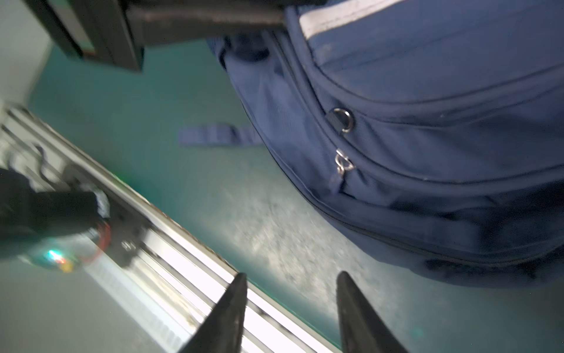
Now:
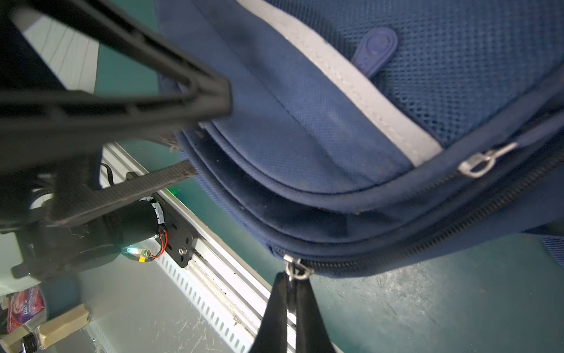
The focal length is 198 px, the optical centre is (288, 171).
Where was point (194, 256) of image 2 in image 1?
[143, 253]
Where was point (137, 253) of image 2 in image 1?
[61, 260]
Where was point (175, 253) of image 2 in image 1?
[117, 250]
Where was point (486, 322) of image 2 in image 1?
hidden
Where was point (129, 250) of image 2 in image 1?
[51, 254]
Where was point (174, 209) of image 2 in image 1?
[126, 198]
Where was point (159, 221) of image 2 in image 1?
[103, 214]
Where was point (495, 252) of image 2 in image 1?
hidden
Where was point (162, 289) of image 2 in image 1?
[90, 307]
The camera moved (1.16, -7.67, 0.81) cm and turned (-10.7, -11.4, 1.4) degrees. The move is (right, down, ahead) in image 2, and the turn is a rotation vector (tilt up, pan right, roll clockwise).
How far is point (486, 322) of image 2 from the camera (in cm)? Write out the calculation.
In image 1: hidden, so can't triangulate
Depth ~ 16.7 cm
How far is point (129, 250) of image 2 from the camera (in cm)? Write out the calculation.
In image 1: (51, 254)
Lens distortion: small, but non-square pixels can throw off triangulation
Depth ~ 36.5 cm
